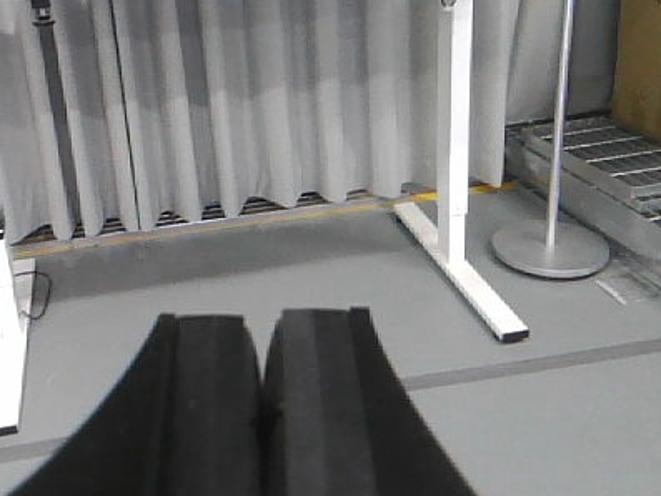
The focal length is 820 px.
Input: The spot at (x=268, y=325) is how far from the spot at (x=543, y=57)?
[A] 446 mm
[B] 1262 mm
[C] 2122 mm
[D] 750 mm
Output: B
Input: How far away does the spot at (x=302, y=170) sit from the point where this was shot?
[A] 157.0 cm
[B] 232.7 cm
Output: B
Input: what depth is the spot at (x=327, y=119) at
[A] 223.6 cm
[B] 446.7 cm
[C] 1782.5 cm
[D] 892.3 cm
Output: A
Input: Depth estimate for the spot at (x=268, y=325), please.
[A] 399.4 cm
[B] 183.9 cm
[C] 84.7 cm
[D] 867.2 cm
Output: B
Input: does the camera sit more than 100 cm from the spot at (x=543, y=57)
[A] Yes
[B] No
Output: A
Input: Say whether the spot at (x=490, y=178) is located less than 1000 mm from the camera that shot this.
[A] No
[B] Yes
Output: A
